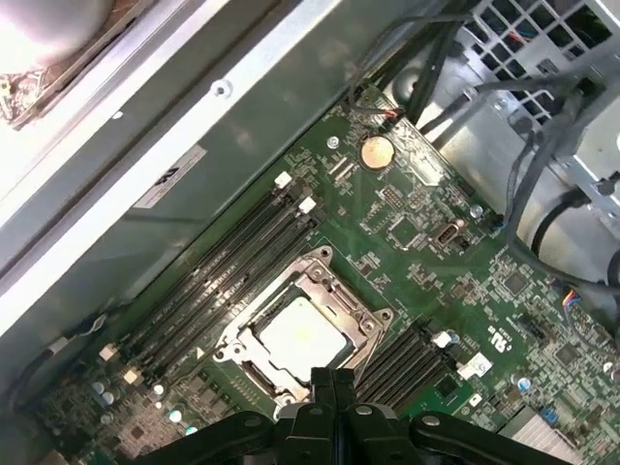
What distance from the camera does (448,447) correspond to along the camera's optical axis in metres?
0.101

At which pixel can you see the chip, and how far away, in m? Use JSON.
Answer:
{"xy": [303, 339], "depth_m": 0.238}

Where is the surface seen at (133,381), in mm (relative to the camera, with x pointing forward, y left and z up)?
(229, 105, -87)

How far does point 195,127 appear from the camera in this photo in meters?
0.094

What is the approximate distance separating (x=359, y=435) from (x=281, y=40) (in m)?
0.101

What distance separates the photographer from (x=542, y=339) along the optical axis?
24.6 cm

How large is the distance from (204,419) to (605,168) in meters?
0.258

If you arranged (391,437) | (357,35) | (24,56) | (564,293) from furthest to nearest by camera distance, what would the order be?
(24,56)
(564,293)
(357,35)
(391,437)

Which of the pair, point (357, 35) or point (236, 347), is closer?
point (357, 35)

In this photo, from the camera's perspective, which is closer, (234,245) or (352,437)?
(352,437)

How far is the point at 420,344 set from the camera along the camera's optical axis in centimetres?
24.1

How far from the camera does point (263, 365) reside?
0.788 ft

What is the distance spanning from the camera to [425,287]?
0.806 feet

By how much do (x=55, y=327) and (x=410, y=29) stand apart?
0.257 m

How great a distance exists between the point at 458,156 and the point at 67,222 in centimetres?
23.4

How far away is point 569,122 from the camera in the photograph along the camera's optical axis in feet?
0.564

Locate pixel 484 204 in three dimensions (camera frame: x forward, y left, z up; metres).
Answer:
(0.245, -0.113, 0.020)

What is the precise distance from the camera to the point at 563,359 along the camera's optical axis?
24.8 centimetres
